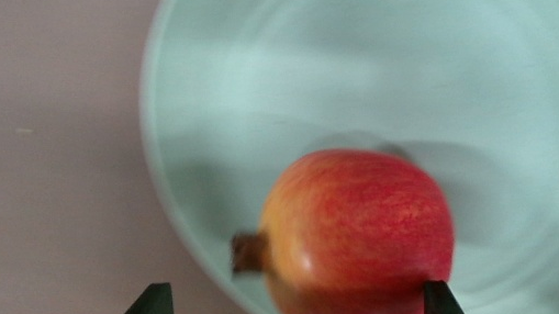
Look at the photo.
how far do the fingers have to go forward to get to the plate located at (413, 12)
[millimetres] Format: JSON
Answer:
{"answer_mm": 25}
what's the in-plane offset to the plate located at (413, 12) from the tool tip's line
[millimetres] Format: JSON Positive means right and down.
Answer:
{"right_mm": 47, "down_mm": -108}
What is the separation between the fingertips and the pomegranate located at (351, 242)? [millimetres] Format: JSON
Answer:
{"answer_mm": 35}
